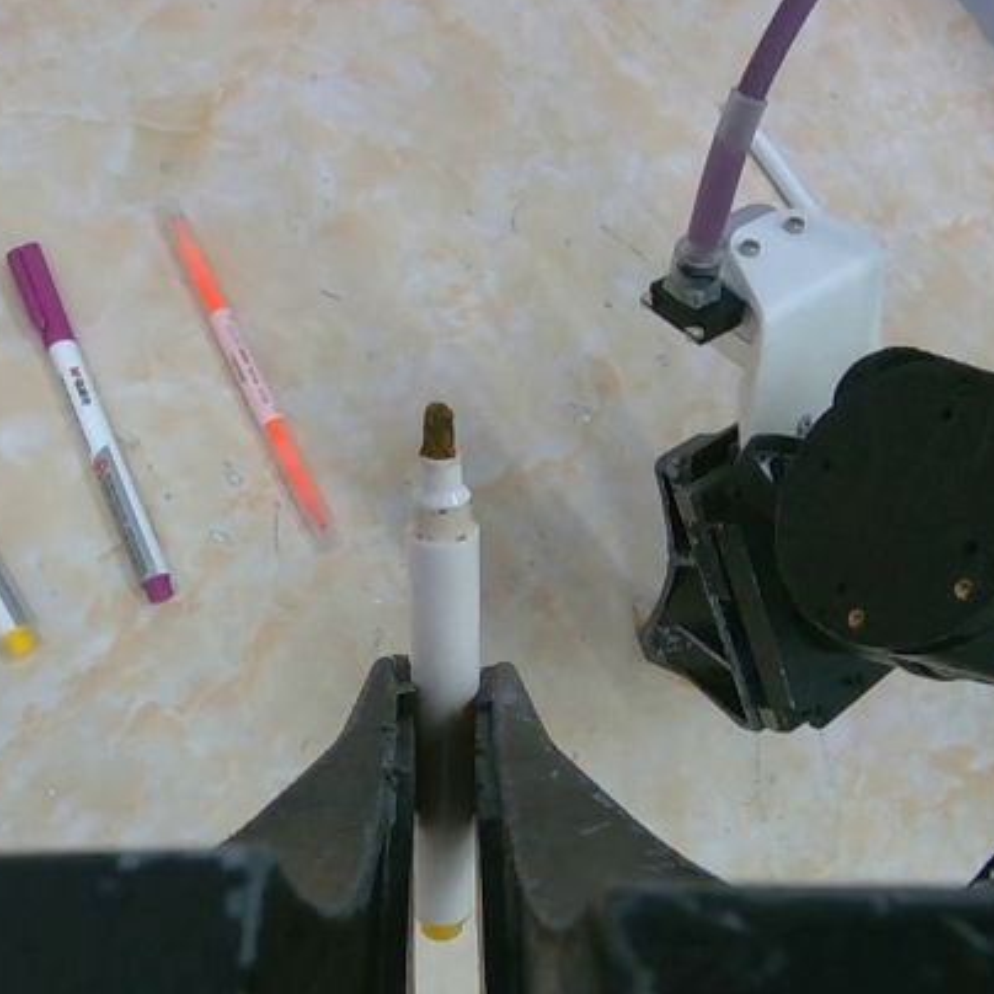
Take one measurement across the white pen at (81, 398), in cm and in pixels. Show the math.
Actual span ~ 13.9 cm
Edges: (20, 246), (163, 602)
Apparent span = sqrt((163 - 20)**2 + (602 - 246)**2) = 384 px
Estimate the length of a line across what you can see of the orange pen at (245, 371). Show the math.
Actual span ~ 14.4 cm
Edges: (172, 220), (331, 548)
Apparent span = sqrt((331 - 172)**2 + (548 - 220)**2) = 365 px
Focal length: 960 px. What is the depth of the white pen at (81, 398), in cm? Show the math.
Depth = focal length * actual span / apparent span = 960 * 13.9 / 384 = 34.8 cm
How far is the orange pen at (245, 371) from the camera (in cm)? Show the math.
Depth = focal length * actual span / apparent span = 960 * 14.4 / 365 = 37.9 cm
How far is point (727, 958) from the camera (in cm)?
3.3
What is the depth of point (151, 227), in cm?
37.5
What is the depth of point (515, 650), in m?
0.376
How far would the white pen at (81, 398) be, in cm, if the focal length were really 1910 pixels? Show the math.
Depth = focal length * actual span / apparent span = 1910 * 13.9 / 384 = 69.1 cm
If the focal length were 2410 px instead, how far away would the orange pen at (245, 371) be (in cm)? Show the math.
Depth = focal length * actual span / apparent span = 2410 * 14.4 / 365 = 95.1 cm
